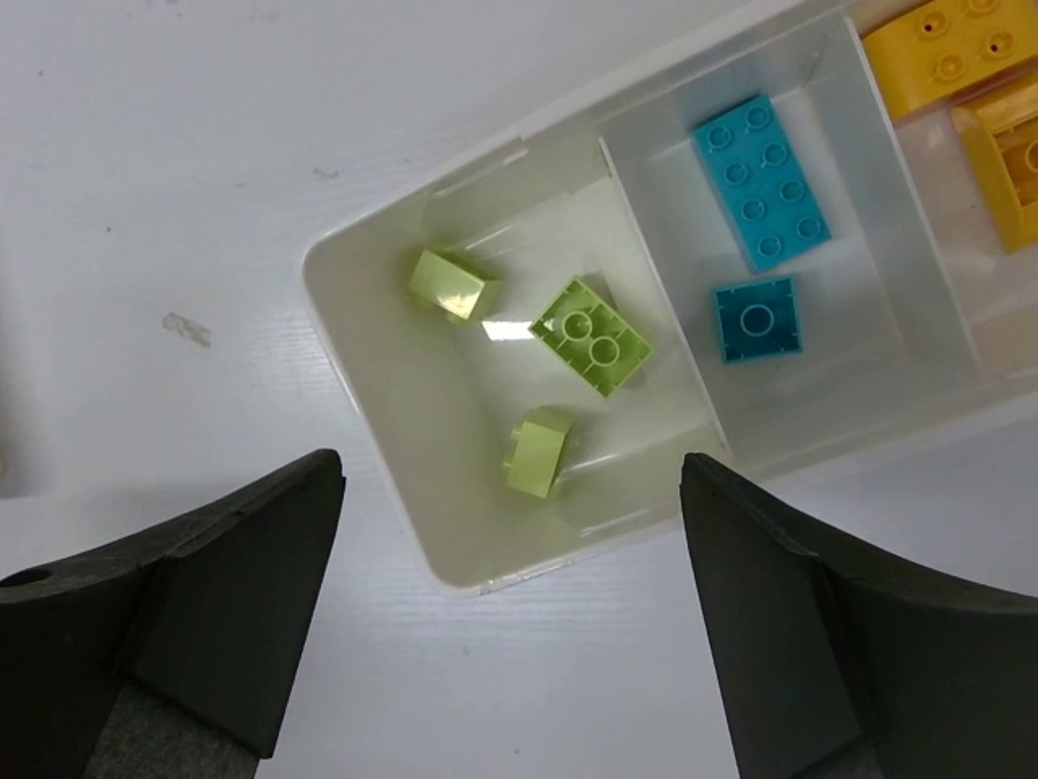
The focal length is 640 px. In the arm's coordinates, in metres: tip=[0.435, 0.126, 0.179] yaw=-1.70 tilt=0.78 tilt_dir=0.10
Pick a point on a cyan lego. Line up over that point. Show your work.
Cyan lego: at (776, 219)
Going straight down, the gripper lands at: (588, 392)
Gap right in the image: about 0.075 m
Gap up in the image: about 0.072 m
Image right, in the arm's axes = (cos(yaw), sin(yaw)) = (cos(-1.70), sin(-1.70)) = (-0.129, -0.992)
Image up, in the arm's axes = (-sin(yaw), cos(yaw)) = (0.992, -0.129)
Move = gap right * image right + gap up * image up = 0.075 * (-0.129, -0.992) + 0.072 * (0.992, -0.129) = (0.062, -0.084) m
Goal = tip + move = (0.435, 0.126) + (0.062, -0.084) = (0.497, 0.042) m
Length of the move = sqrt(0.062^2 + (-0.084)^2) = 0.104 m
Lined up already (within 0.02 m)? 0.104 >= 0.02, so no
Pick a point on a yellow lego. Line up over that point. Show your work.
Yellow lego: at (996, 122)
Going straight down, the gripper lands at: (588, 392)
Gap right in the image: about 0.152 m
Gap up in the image: about 0.108 m
Image right, in the arm's axes = (cos(yaw), sin(yaw)) = (cos(-1.70), sin(-1.70)) = (-0.129, -0.992)
Image up, in the arm's axes = (-sin(yaw), cos(yaw)) = (0.992, -0.129)
Move = gap right * image right + gap up * image up = 0.152 * (-0.129, -0.992) + 0.108 * (0.992, -0.129) = (0.088, -0.165) m
Goal = tip + move = (0.435, 0.126) + (0.088, -0.165) = (0.523, -0.039) m
Length of the move = sqrt(0.088^2 + (-0.165)^2) = 0.187 m
Lined up already (within 0.02 m)? 0.187 >= 0.02, so no
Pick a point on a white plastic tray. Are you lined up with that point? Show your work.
White plastic tray: at (600, 198)
Going straight down, the gripper lands at: (588, 392)
Gap right in the image: about 0.002 m
Gap up in the image: about 0.086 m
Image right, in the arm's axes = (cos(yaw), sin(yaw)) = (cos(-1.70), sin(-1.70)) = (-0.129, -0.992)
Image up, in the arm's axes = (-sin(yaw), cos(yaw)) = (0.992, -0.129)
Move = gap right * image right + gap up * image up = 0.002 * (-0.129, -0.992) + 0.086 * (0.992, -0.129) = (0.085, -0.013) m
Goal = tip + move = (0.435, 0.126) + (0.085, -0.013) = (0.520, 0.113) m
Length of the move = sqrt(0.085^2 + (-0.013)^2) = 0.086 m
Lined up (within 0.02 m)? 0.086 >= 0.02, so no
